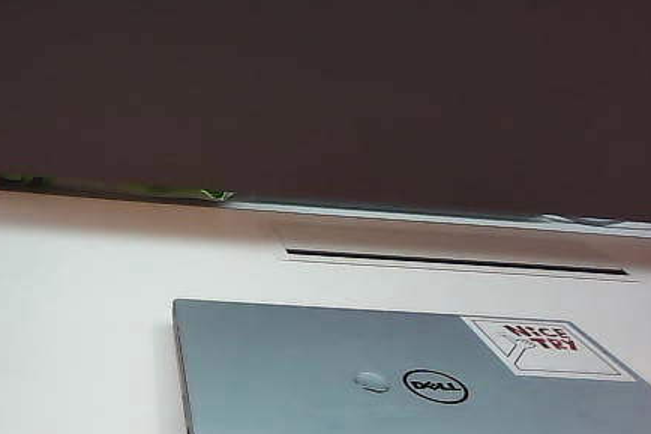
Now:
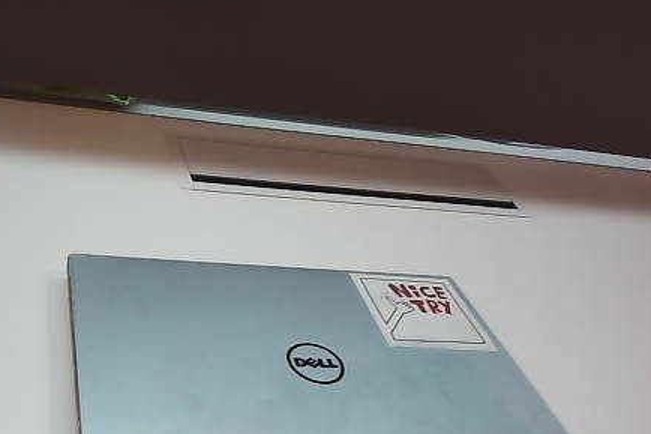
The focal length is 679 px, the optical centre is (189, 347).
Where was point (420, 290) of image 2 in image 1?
[539, 331]
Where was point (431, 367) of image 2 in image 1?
[565, 393]
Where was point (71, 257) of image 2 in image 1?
[177, 302]
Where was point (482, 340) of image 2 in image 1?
[616, 372]
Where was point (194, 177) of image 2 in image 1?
[289, 251]
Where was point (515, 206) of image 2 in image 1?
[624, 273]
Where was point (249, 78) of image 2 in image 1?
[337, 167]
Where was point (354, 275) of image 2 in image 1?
[466, 318]
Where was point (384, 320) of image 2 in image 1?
[505, 354]
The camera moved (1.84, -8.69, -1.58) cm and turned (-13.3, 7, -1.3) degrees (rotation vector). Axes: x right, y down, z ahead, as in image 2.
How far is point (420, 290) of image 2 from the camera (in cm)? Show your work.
In image 1: (539, 331)
Lens distortion: small
Corrected for the turn = (539, 331) rotated by (13.3, -7, 1.3) degrees = (450, 182)
Shift in y = 182 - 290 = -108 px
Pixels from centre = 182 - 347 = -165 px
Depth = (focal length · move down - pixels from centre · move ahead) / shift = (679 · (-8.69) - (-165) · (-1.58)) / (-108) = (-5900.51 - 260.7) / (-108) = -6161.21 / (-108) = 57.0 cm
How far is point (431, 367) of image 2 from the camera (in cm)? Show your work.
In image 1: (565, 393)
Lens distortion: small
Corrected for the turn = (565, 393) rotated by (13.3, -7, 1.3) degrees = (466, 243)
Shift in y = 243 - 367 = -124 px
Pixels from centre = 243 - 347 = -104 px
Depth = (focal length · move down - pixels from centre · move ahead) / shift = (679 · (-8.69) - (-104) · (-1.58)) / (-124) = (-5900.51 - 164.32) / (-124) = -6064.83 / (-124) = 48.9 cm
